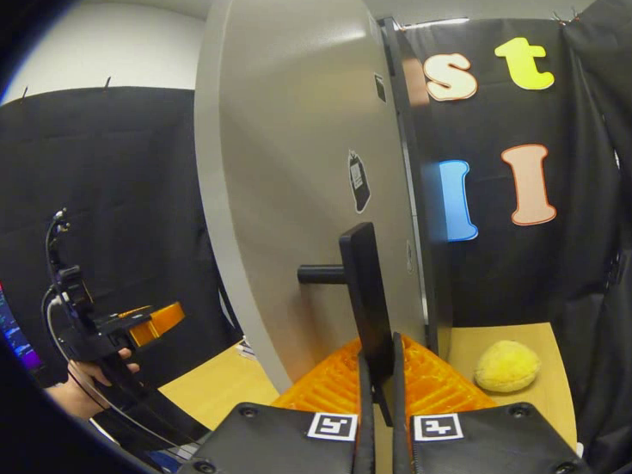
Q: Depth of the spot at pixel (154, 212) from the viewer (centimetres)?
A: The depth is 124.0 centimetres.
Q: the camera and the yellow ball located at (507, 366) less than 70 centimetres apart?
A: yes
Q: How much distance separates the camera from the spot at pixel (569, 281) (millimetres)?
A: It's roughly 616 millimetres from the lens.
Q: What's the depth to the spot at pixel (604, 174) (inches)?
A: Around 17.4 inches.
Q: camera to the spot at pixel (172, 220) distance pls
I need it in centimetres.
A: The camera is 130.1 centimetres from the spot at pixel (172, 220).
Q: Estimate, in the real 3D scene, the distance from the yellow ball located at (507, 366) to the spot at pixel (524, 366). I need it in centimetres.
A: Around 4.0 centimetres.
